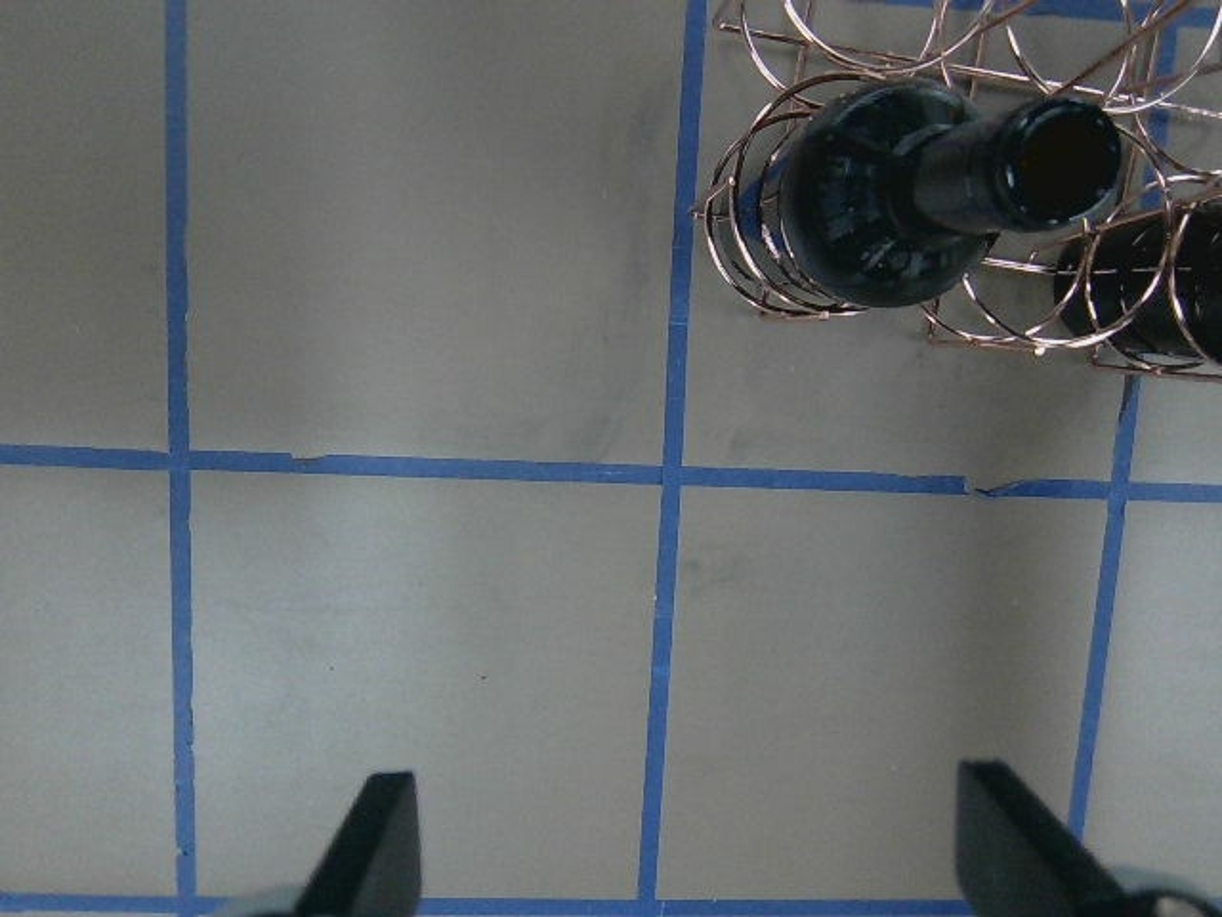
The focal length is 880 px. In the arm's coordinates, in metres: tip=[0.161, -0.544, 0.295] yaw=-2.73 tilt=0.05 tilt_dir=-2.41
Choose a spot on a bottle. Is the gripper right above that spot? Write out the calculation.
Bottle: pixel (898, 190)
Spot straight below the gripper: (612, 529)
Gap right in the image ≈ 0.075 m
Gap up in the image ≈ 0.127 m
Image right, in the arm's axes = (cos(yaw), sin(yaw)) = (cos(-2.73), sin(-2.73)) = (-0.916, -0.400)
Image up, in the arm's axes = (-sin(yaw), cos(yaw)) = (0.400, -0.916)
Move = gap right × image right + gap up × image up = 0.075 × (-0.916, -0.400) + 0.127 × (0.400, -0.916) = (-0.018, -0.146) m
Goal = tip + move = (0.161, -0.544) + (-0.018, -0.146) = (0.143, -0.690) m
Length of the move = √((-0.018)² + (-0.146)²) = 0.147 m
Lined up (within 0.02 m)? 0.147 ≥ 0.02, so no
